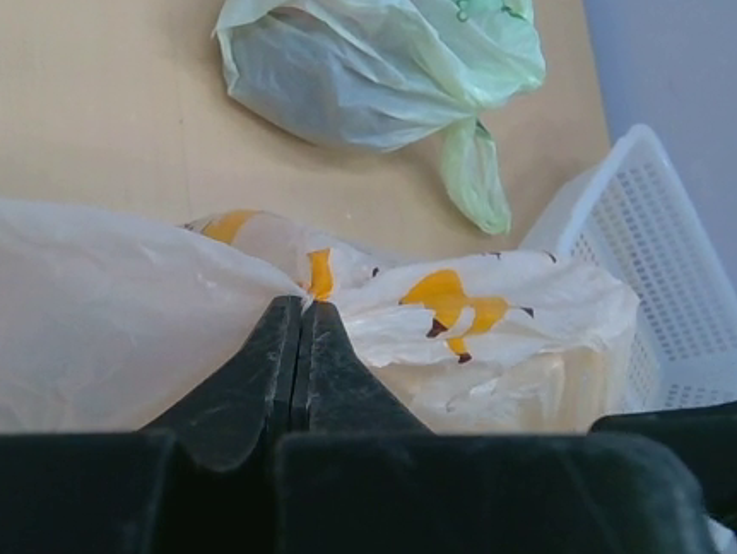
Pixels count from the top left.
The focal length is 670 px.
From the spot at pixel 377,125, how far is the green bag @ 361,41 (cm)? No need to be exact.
My estimate is 6 centimeters.
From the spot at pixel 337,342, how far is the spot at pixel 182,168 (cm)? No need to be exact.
My estimate is 35 centimeters.
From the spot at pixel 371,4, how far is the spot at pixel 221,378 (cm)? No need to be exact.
My estimate is 36 centimeters.
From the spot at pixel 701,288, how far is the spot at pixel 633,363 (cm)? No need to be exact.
My estimate is 11 centimeters.
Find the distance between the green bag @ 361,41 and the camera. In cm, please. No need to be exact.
Maybe 43 centimeters.
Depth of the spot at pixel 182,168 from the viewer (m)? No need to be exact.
0.43 meters from the camera.
